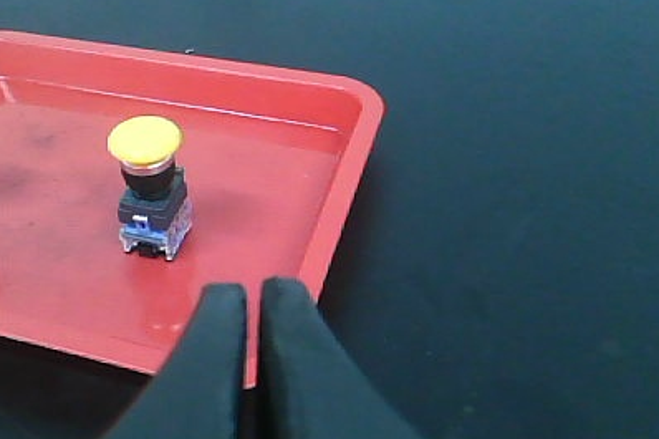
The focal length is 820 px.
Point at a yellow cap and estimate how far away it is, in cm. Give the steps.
Location: (146, 139)
Endpoints: (108, 141), (181, 141)
Size in the image = 181 - 108 = 73 px
Actual size ≈ 3.8 cm
Depth = focal length · actual size / size in the image = 820 · 3.8 / 73 = 42.7 cm
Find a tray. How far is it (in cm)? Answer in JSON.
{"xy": [32, 270], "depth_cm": 46.2}
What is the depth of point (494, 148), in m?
0.539
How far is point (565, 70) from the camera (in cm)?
61.0
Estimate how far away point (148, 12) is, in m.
0.716
